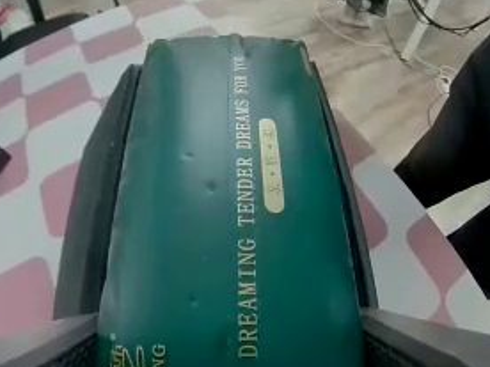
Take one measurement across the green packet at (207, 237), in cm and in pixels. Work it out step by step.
Real span ≈ 7.6 cm
Edge pixels: (112, 237), (348, 237)
Span in the image = 348 - 112 = 236 px
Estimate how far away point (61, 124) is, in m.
0.259
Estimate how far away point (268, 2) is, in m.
1.630
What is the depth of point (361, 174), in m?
0.229
